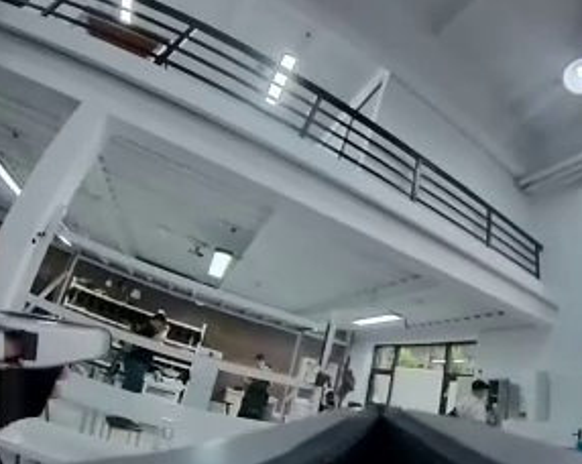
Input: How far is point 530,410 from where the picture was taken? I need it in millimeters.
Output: 2676 mm
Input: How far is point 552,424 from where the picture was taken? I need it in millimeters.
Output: 2501 mm
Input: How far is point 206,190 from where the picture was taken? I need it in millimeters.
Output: 3055 mm
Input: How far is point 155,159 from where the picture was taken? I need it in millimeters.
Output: 2819 mm
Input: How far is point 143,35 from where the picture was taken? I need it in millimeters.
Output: 2592 mm
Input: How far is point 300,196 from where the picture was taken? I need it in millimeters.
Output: 2295 mm
